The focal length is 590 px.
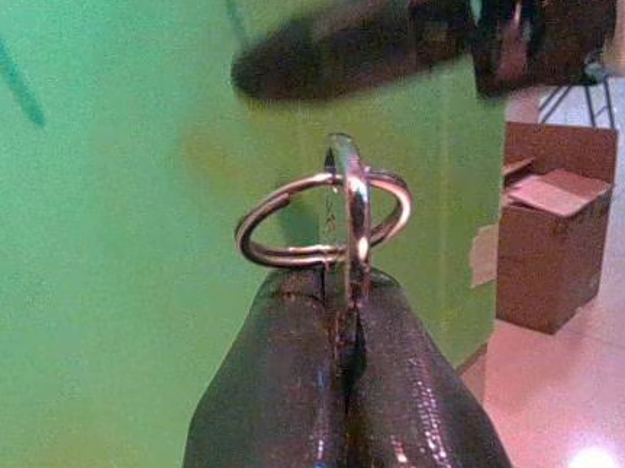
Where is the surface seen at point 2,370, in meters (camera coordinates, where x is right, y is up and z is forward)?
(-0.105, -0.046, 0.192)

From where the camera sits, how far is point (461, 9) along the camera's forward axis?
0.512ft

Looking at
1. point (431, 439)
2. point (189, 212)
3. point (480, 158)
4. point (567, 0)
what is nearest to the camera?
point (431, 439)

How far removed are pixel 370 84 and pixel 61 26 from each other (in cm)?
10.1

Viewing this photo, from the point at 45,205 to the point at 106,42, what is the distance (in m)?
0.059

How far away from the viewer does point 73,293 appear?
20.5 cm

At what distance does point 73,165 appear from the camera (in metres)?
0.197

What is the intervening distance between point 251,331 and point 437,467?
2.8 cm

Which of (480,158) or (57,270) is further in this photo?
(480,158)

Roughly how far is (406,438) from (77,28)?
0.584 ft

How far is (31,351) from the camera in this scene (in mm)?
198

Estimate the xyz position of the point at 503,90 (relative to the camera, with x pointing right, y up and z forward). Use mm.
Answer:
(53, 40, 169)

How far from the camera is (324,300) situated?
3.24 inches

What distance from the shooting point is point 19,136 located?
0.182 m

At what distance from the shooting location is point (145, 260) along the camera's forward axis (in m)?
0.224

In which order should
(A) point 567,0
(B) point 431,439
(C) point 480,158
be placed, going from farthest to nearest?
(C) point 480,158 → (A) point 567,0 → (B) point 431,439

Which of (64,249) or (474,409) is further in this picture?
(64,249)

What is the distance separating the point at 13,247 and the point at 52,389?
5.6 cm

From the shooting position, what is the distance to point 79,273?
0.206 metres

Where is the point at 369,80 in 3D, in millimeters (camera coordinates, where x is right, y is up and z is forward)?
(16, 45, 172)

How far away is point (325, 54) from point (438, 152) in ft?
0.673

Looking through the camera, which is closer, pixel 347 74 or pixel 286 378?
pixel 286 378

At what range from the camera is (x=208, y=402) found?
6.8cm
